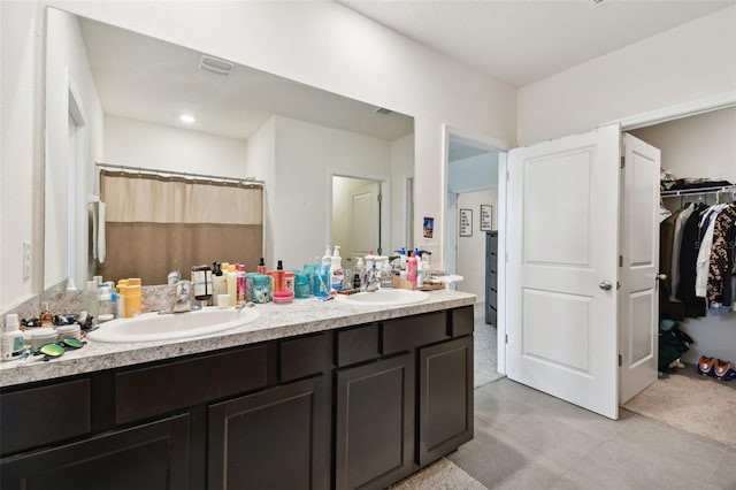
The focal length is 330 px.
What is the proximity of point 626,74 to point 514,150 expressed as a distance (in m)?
0.89

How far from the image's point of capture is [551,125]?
9.56ft

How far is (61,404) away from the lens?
34.6 inches

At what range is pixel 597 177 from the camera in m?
2.37

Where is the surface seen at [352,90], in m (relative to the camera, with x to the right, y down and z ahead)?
(-0.10, -0.96, 2.05)

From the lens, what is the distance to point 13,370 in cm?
82

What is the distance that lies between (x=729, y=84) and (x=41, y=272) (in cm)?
369

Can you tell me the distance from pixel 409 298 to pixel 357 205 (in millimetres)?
689

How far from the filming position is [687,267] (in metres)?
3.02

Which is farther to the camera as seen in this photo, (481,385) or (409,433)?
(481,385)

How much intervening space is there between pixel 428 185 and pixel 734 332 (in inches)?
129

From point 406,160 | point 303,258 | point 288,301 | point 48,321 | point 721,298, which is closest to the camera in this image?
point 48,321

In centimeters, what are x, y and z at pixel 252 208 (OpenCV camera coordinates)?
(-61, -19, 173)

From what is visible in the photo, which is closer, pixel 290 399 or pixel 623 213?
pixel 290 399

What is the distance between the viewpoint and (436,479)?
1.70 m

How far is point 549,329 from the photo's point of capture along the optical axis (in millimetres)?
2668

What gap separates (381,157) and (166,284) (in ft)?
4.79

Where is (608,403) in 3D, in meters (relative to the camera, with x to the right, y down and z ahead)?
(1.68, 1.10, 2.30)

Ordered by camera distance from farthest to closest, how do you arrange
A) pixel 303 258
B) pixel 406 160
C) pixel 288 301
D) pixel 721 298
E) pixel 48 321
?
pixel 721 298
pixel 406 160
pixel 303 258
pixel 288 301
pixel 48 321

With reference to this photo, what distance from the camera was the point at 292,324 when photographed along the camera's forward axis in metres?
1.24

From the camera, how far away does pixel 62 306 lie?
1.21 m

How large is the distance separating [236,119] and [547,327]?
8.85ft

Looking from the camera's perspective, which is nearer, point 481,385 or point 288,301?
point 288,301
